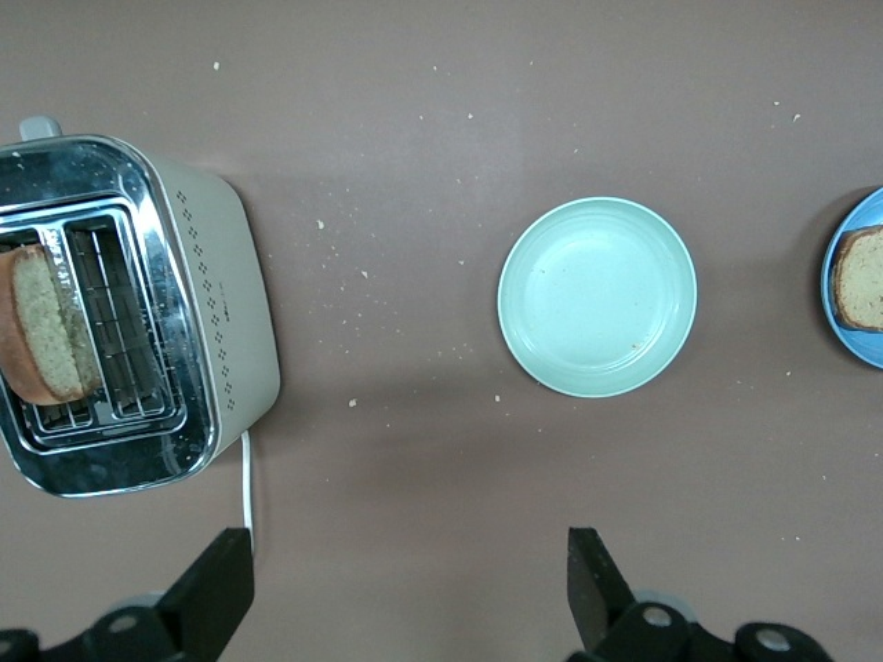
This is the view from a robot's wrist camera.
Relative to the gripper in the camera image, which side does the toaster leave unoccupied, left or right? Right
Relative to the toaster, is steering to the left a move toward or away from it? Toward
